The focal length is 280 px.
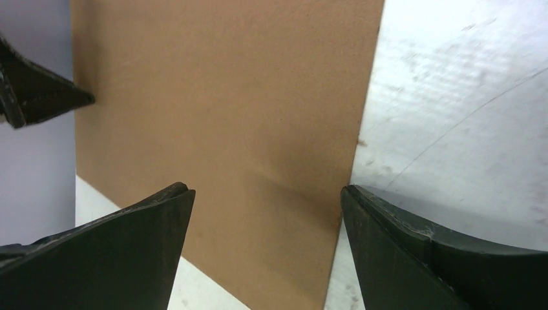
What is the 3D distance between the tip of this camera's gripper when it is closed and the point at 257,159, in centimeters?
4.1

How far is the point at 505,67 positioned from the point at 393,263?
85 millimetres

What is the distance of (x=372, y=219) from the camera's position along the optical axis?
0.106 m

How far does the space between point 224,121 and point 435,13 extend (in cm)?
13.8

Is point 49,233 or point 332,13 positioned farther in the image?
point 49,233

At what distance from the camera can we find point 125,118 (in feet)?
0.976

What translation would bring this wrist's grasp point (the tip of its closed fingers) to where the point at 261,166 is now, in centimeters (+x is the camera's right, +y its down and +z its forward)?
(-0.4, -1.1, 3.6)

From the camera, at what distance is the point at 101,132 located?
1.117ft

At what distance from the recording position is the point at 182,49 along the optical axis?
0.222m

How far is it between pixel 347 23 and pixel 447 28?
45mm

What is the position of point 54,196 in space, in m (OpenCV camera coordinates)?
(-0.357, 0.068, 0.455)

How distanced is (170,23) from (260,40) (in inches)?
3.94

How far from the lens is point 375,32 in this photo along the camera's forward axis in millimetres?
131

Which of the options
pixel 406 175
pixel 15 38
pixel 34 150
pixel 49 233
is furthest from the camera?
pixel 49 233

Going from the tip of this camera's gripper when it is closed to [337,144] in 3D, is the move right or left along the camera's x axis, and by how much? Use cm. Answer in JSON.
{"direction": "right", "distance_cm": 3.8}

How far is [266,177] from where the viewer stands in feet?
0.602

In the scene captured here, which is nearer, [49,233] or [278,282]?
[278,282]

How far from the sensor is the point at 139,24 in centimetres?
25.9

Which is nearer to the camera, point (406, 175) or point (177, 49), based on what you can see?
point (406, 175)

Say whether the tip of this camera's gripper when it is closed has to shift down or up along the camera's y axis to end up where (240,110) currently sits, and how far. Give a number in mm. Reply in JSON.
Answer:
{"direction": "up", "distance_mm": 48}

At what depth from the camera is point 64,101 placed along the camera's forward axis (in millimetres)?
308

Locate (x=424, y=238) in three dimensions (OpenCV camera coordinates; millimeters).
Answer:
(41, 23, 76)

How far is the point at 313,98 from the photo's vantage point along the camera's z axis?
0.510 feet

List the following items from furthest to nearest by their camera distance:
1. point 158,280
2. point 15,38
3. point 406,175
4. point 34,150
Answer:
point 34,150, point 15,38, point 406,175, point 158,280

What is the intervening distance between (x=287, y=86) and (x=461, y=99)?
0.087m

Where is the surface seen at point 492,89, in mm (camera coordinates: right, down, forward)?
(85, -25, 107)
